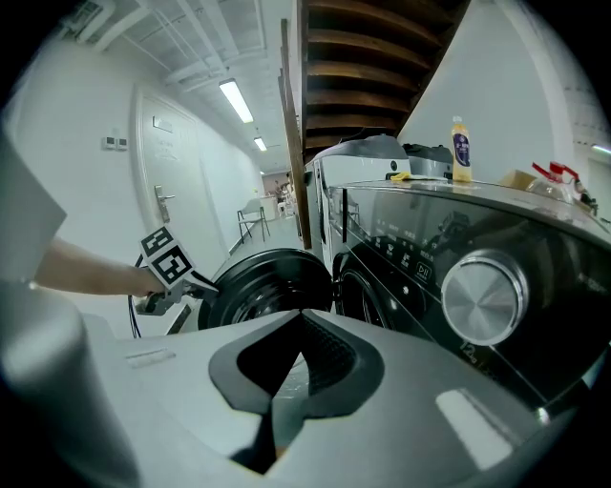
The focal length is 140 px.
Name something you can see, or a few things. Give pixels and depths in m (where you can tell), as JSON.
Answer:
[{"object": "dial", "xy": [481, 295]}, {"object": "door", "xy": [268, 287], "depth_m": 0.364}]

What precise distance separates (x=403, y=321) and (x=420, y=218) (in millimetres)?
127

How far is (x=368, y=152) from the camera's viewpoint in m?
0.57

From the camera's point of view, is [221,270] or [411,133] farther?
[221,270]

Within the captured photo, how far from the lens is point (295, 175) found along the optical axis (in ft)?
5.16

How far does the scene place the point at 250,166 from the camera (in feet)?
11.66

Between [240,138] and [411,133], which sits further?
[240,138]

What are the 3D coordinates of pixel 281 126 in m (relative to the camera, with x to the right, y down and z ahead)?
(-0.534, -2.669, 2.781)

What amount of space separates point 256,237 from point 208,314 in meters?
2.57

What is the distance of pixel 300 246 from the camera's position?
2.03m

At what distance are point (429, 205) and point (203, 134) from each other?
8.524ft

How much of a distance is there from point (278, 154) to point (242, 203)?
1.78 m

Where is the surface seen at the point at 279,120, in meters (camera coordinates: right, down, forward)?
(-0.535, -2.592, 2.520)

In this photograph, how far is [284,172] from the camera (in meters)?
3.74

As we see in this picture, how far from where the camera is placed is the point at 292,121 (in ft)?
4.32

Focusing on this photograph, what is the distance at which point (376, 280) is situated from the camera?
208 mm

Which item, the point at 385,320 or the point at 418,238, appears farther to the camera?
the point at 385,320

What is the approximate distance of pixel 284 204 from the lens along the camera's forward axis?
11.857 ft
